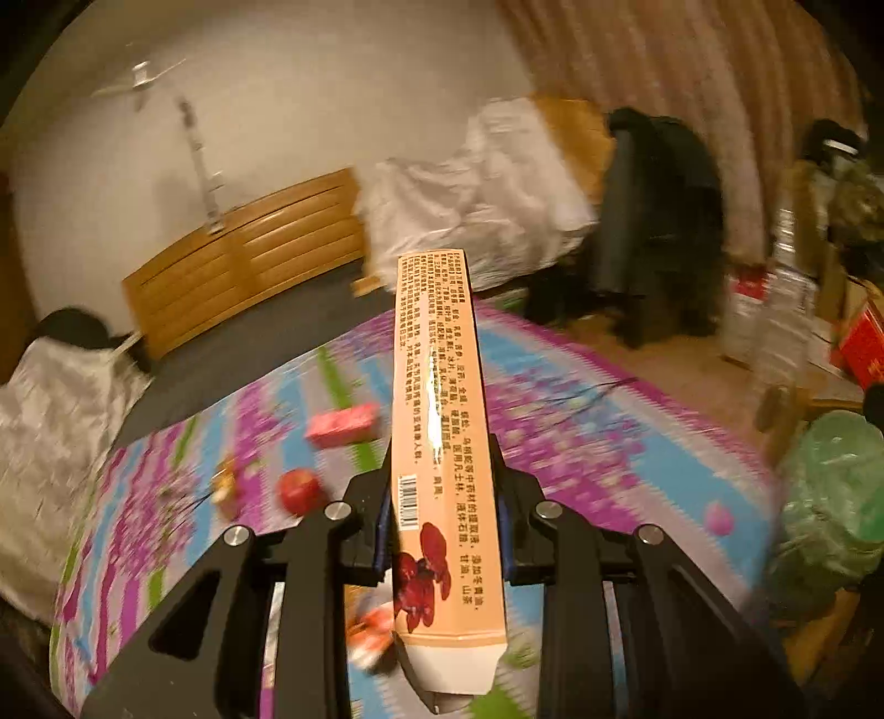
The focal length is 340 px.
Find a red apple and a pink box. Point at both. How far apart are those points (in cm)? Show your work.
Red apple: at (300, 491), depth ≈ 42.0 cm
Pink box: at (343, 423), depth ≈ 56.2 cm
Gap across the image ≈ 7.9 cm
Depth gap = 56.2 - 42.0 = 14.2 cm
Straight-line distance = sqrt(gap across the image^2 + depth gap^2) = sqrt(7.9^2 + 14.2^2) = 16.2 cm
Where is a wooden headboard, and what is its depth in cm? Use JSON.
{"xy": [238, 266], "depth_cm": 151.1}
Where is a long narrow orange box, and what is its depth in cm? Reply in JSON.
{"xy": [437, 399], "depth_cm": 10.0}
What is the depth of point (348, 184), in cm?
162.9
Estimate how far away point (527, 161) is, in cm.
137.3
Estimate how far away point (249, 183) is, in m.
1.411
